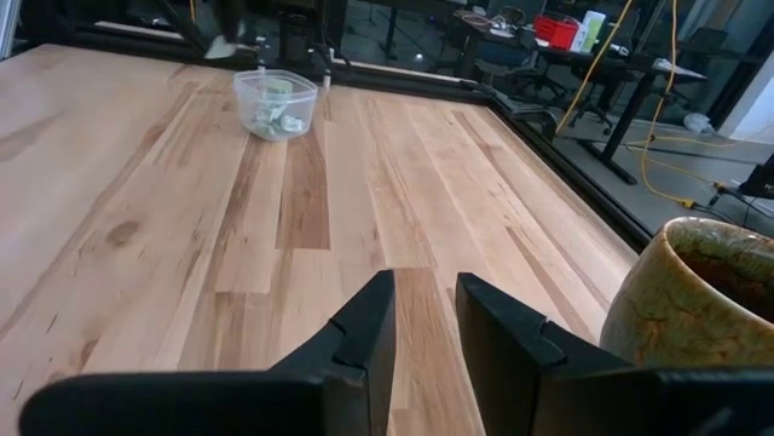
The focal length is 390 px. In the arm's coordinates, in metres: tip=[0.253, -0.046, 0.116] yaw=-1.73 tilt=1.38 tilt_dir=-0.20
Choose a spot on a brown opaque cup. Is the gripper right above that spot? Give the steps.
Brown opaque cup: at (692, 309)
Spot straight below the gripper: below the image
Error right in the image ≈ 0.132 m
Error up in the image ≈ 0.046 m
Image right, in the arm's axes = (cos(yaw), sin(yaw)) = (cos(-1.73), sin(-1.73)) = (-0.159, -0.987)
Image up, in the arm's axes = (-sin(yaw), cos(yaw)) = (0.987, -0.159)
Move = error right · image right + error up · image up = 0.132 · (-0.159, -0.987) + 0.046 · (0.987, -0.159) = (0.024, -0.138) m
Target = tip + move = (0.253, -0.046) + (0.024, -0.138) = (0.277, -0.184) m
Length of the move = √(0.024² + (-0.138)²) = 0.140 m
Lined up (within 0.02 m)? 0.140 ≥ 0.02, so no
